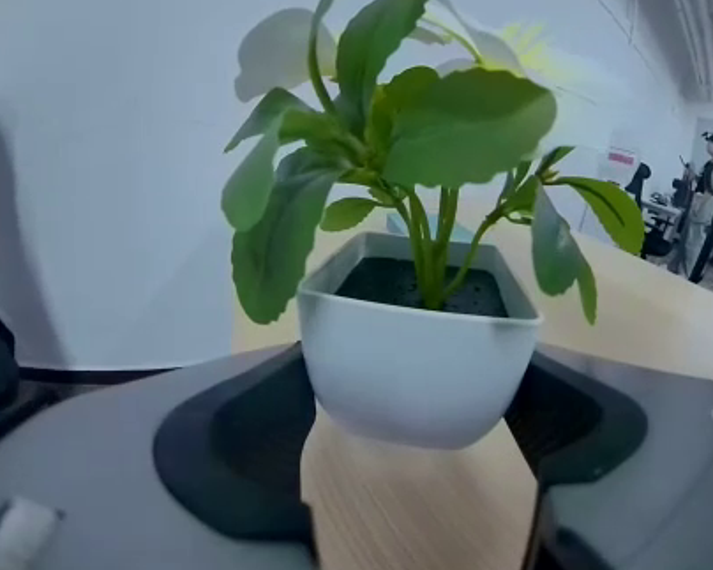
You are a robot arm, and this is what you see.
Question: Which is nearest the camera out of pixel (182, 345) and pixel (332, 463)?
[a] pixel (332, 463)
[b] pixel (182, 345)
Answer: a

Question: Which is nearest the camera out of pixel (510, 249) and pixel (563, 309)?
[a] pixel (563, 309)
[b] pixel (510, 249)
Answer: a

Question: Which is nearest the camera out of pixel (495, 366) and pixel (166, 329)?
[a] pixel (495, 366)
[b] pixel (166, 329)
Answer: a

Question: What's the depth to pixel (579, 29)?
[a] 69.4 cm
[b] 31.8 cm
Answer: a

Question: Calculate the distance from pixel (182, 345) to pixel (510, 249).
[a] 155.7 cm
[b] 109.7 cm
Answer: b

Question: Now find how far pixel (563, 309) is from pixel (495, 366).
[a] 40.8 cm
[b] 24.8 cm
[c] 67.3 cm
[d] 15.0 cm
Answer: a

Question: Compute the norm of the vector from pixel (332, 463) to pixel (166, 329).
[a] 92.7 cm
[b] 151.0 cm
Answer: a

